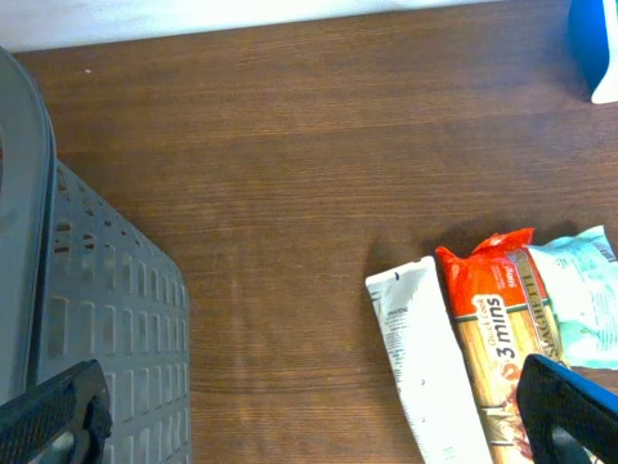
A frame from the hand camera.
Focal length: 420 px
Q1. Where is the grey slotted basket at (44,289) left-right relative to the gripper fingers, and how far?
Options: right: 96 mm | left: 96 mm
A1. left: 96 mm

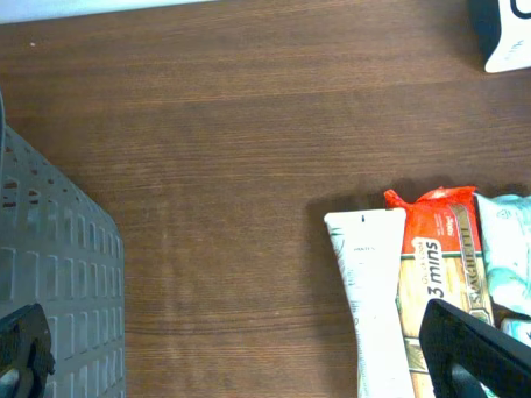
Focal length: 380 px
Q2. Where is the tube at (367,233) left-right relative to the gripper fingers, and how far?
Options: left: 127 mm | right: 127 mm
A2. right: 127 mm

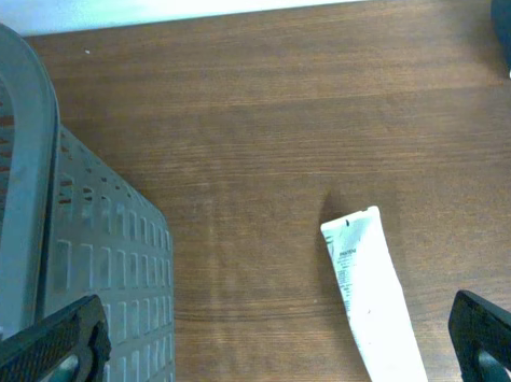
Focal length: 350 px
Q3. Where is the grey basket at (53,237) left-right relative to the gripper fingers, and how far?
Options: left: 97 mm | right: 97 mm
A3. left: 97 mm

